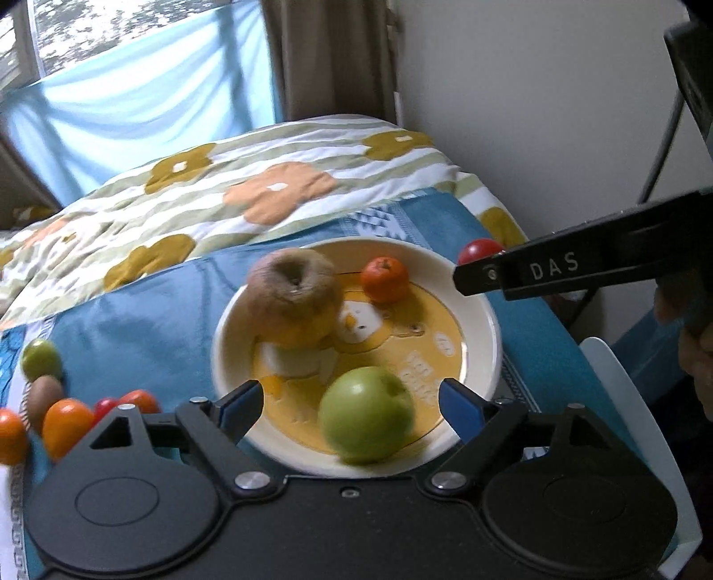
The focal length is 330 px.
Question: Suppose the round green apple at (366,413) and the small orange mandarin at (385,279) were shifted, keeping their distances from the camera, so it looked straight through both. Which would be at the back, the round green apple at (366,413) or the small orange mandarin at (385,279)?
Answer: The small orange mandarin.

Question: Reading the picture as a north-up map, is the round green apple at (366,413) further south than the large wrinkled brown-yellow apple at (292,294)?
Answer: Yes.

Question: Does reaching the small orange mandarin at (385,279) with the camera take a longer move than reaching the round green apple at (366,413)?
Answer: Yes.

